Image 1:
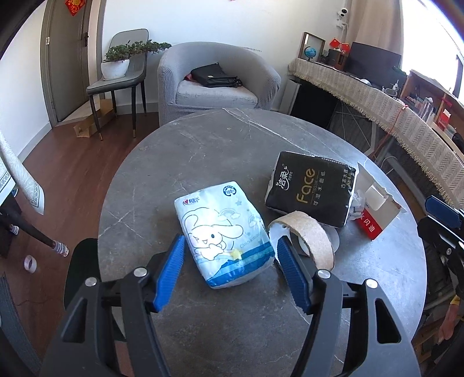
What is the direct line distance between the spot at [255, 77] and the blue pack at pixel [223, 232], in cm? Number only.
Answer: 113.6
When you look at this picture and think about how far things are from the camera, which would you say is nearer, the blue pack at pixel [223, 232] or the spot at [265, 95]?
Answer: blue pack at pixel [223, 232]
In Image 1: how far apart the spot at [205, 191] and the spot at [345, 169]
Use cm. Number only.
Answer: 12.0
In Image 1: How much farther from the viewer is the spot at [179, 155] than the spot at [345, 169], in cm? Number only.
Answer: 7.4
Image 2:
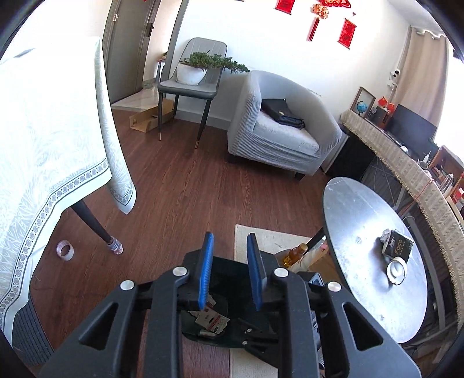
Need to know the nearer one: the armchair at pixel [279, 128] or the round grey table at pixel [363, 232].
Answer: round grey table
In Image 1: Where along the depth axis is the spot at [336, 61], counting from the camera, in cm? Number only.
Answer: 107.4
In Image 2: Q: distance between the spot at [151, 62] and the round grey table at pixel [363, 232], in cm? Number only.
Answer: 299.6
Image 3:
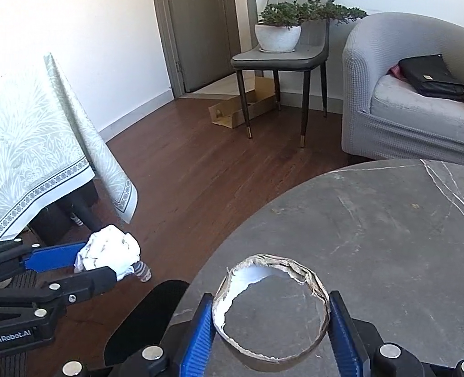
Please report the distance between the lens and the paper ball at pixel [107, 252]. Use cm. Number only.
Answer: 18.8
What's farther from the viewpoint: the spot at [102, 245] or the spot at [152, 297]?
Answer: spot at [152, 297]
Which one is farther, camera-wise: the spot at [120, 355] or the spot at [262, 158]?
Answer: spot at [262, 158]
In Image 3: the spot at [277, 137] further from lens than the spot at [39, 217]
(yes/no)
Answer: Yes
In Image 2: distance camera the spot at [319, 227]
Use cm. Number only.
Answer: 103.8
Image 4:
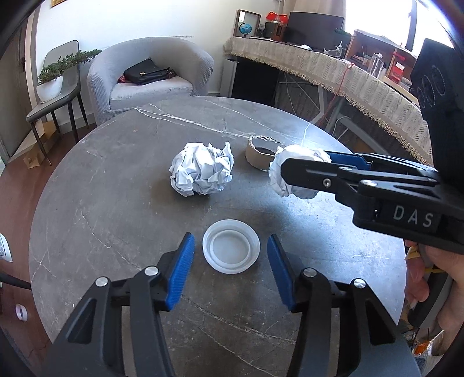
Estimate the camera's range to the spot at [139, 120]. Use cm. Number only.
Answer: 23.5
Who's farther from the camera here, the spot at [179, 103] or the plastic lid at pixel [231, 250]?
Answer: spot at [179, 103]
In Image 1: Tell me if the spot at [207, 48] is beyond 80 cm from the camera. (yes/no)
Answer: Yes
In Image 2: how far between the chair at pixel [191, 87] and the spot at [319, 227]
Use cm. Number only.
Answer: 125.2
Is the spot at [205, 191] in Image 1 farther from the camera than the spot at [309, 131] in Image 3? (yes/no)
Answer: No
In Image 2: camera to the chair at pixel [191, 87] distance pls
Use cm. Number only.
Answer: 103.4
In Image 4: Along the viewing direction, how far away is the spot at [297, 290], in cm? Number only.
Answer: 6.6
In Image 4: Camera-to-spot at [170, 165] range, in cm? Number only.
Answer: 17.7
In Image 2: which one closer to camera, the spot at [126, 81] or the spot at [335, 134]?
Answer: spot at [335, 134]
